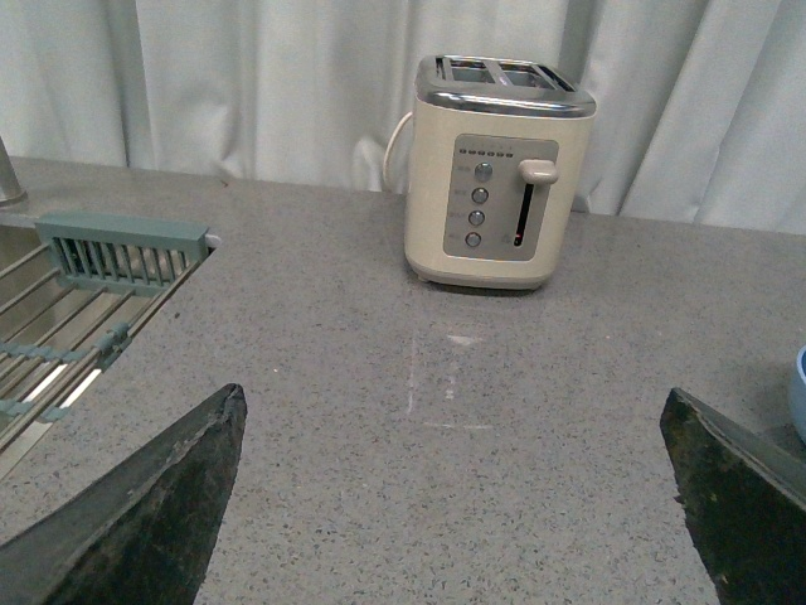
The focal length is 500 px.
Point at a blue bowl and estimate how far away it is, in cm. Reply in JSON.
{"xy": [799, 377], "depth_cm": 34.2}
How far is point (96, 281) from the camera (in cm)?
61.0
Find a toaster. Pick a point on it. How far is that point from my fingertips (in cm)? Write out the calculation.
Where the fingertips would meet: at (453, 401), depth ≈ 10.2 cm
Toaster: at (501, 126), depth ≈ 39.6 cm
Forward = object depth − fingertip depth = 39.6 − 10.2 = 29.4 cm
Right of the fingertips ≈ 6.8 cm
Down from the fingertips ≈ -16.3 cm
Distance = √(forward² + right² + down²) = √(29.4² + 6.8² + (-16.3)²) = 34.3 cm
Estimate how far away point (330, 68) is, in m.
0.631
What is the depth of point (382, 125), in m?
0.675
